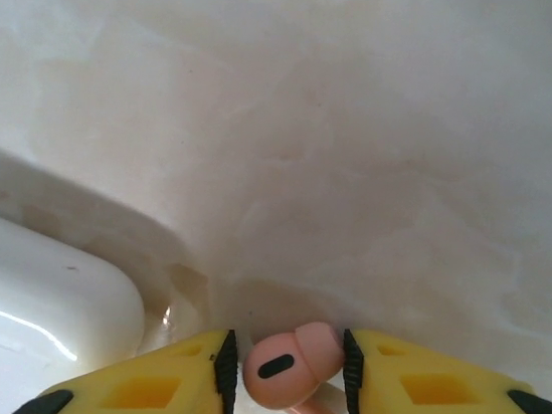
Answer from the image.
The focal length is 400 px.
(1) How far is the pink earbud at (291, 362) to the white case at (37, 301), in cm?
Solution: ~5.2 centimeters
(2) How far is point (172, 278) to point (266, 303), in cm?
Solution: ~2.3 centimeters
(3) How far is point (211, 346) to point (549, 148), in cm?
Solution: ~8.1 centimeters
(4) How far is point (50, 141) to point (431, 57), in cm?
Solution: ~8.3 centimeters
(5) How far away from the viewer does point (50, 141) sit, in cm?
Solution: I'd estimate 8.7 centimeters.
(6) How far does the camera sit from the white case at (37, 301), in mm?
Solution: Roughly 74 millimeters.
